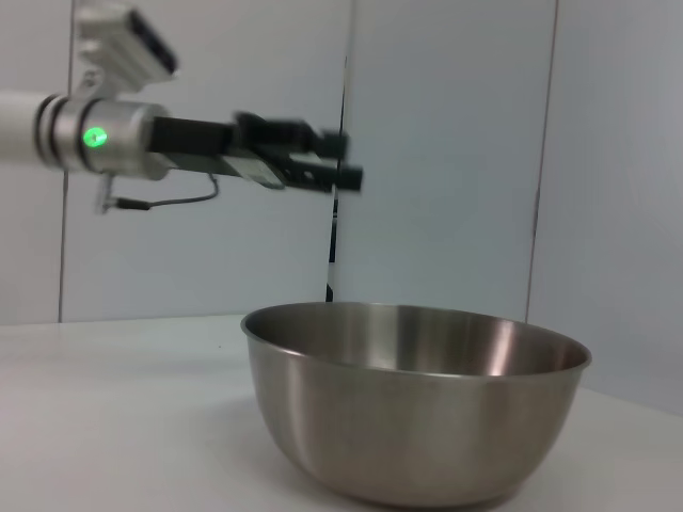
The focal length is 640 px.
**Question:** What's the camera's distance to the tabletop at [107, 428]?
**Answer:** approximately 44.7 centimetres

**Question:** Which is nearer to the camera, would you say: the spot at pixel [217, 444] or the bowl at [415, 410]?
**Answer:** the bowl at [415, 410]

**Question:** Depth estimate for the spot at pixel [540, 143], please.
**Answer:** approximately 69.8 centimetres

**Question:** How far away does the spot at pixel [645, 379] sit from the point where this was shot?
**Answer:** approximately 61.5 centimetres

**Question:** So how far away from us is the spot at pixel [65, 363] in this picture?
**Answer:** approximately 60.4 centimetres

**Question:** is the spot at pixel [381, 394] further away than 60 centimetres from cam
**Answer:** nope

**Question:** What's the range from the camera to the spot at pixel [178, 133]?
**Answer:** approximately 46.9 centimetres

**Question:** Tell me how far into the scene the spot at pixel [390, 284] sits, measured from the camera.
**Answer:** approximately 91.0 centimetres

